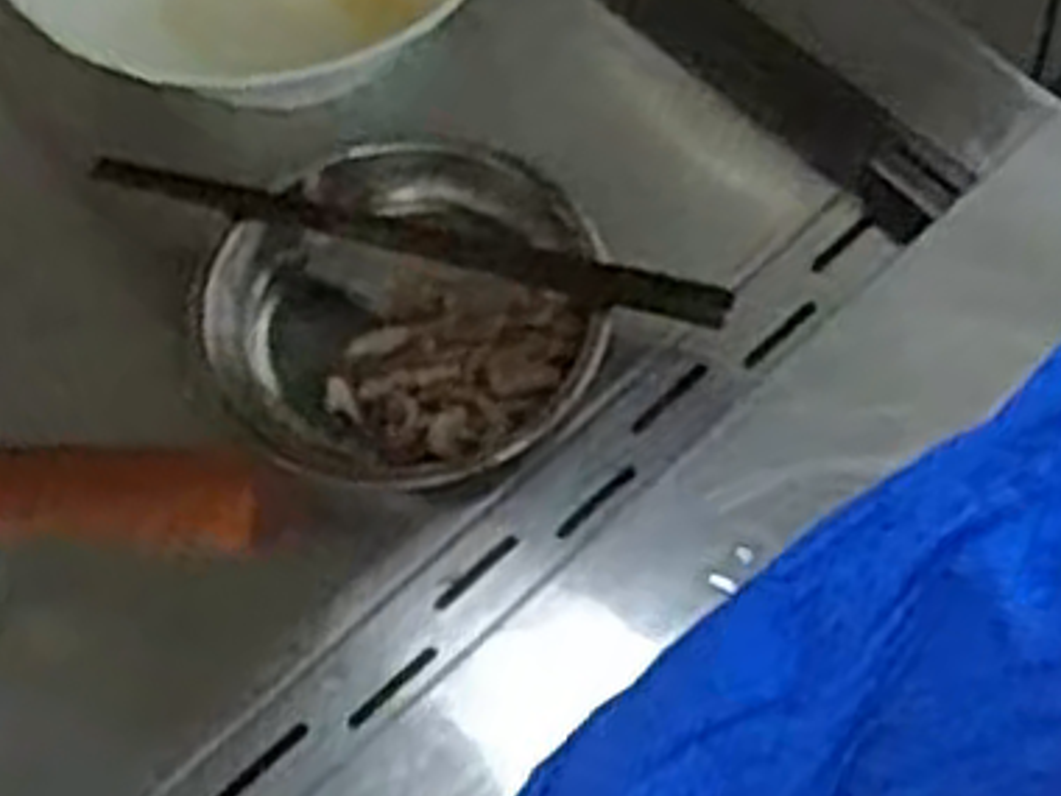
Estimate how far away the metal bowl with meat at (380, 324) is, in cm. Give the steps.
Edge pixels: (195, 327), (613, 327)
Actual span ≈ 15.6 cm
Span in the image = 613 − 195 = 418 px
Focal length ≈ 1950 px
Distance = focal length × actual span / span in the image = 1950 × 15.6 / 418 = 72.8 cm
